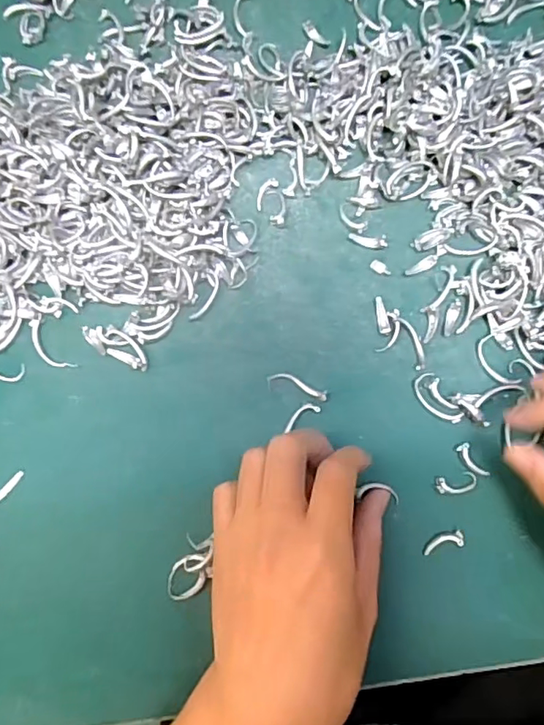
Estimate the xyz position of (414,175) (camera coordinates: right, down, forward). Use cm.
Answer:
(7.9, -10.5, 30.7)

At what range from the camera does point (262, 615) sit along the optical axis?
0.213 m

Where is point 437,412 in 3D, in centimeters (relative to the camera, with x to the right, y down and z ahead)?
(8.5, 2.6, 28.3)

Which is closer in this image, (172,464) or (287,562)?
(287,562)

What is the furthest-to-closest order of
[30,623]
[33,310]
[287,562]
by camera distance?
[33,310] → [30,623] → [287,562]

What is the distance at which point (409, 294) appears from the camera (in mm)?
295

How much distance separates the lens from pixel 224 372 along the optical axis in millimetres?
291

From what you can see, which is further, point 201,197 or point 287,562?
point 201,197

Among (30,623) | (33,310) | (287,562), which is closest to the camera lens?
(287,562)

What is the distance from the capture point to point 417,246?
0.982 ft

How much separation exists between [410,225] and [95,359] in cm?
18.5

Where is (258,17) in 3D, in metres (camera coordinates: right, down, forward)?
(-0.008, -0.207, 0.330)

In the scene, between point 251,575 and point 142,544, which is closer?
point 251,575

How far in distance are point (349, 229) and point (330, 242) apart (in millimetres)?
12

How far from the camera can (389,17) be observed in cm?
32.8

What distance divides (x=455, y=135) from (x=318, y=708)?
0.285m

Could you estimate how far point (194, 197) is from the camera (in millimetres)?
288

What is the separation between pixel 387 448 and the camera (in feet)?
0.925

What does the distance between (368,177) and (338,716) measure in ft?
0.853

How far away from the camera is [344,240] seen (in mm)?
303

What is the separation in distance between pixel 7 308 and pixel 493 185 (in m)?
0.269

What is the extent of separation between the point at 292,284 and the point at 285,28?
15.9 centimetres

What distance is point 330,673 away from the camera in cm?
20.9
